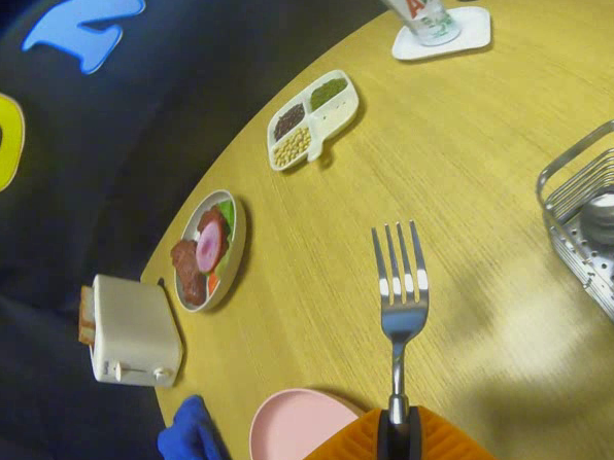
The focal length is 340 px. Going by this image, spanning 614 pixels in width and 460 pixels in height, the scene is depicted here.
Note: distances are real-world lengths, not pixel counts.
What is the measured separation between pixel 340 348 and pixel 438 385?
10.5 centimetres

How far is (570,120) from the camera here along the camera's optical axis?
0.717ft

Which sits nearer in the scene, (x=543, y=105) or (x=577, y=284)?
(x=577, y=284)

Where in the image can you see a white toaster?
(135, 331)

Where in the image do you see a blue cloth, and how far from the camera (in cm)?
[194, 453], 34.5 cm

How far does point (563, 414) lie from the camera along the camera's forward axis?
13.4 centimetres

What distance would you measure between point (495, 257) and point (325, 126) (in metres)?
0.31

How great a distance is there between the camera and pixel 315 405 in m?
0.27

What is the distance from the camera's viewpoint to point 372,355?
0.866ft

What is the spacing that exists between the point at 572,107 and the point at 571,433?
1.029 ft

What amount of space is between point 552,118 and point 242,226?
0.40 m

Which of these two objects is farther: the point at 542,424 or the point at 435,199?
the point at 435,199

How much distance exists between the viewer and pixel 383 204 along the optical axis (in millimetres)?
325

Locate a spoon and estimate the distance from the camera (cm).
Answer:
(611,216), 14.8 cm

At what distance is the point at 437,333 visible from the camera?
230mm

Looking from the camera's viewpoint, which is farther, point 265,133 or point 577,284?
point 265,133

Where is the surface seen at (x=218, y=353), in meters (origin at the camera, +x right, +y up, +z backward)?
(-0.136, -0.192, -0.445)

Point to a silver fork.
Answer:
(401, 293)

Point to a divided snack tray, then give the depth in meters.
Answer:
[311,119], 0.471 meters

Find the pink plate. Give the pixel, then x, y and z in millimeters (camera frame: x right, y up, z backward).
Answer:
(292, 427), at (-29, -224, -289)

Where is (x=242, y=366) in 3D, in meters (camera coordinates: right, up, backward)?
(-0.091, -0.191, -0.393)

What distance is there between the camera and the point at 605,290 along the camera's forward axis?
14.1cm

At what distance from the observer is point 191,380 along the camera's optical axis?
0.49 metres
